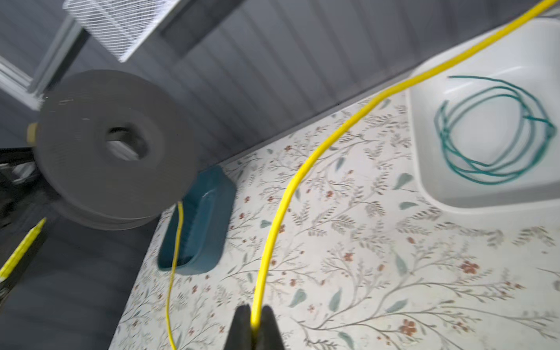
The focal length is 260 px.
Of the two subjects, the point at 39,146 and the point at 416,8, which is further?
the point at 416,8

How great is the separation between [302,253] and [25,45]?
77.4 cm

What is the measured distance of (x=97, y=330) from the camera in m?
0.661

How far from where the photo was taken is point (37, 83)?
0.618 metres

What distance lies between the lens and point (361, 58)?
0.537m

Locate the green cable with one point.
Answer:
(492, 132)

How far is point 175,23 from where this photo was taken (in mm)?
509

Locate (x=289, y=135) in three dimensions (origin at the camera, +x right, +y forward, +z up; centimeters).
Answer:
(2.0, 64.7, 9.1)

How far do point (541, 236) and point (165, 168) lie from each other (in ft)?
1.410

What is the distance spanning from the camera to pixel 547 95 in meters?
0.350

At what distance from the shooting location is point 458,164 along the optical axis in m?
0.368

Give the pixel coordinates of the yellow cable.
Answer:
(300, 177)

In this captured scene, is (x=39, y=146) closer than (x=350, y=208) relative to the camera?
Yes

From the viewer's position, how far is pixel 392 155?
0.442 m

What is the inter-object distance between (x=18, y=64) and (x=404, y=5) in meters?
0.893

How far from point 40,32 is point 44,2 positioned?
8.3 centimetres

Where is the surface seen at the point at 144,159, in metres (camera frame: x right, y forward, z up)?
(-0.188, 0.351, 0.020)

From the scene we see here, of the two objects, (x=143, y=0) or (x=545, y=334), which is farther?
(x=143, y=0)

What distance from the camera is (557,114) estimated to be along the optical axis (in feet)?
1.093
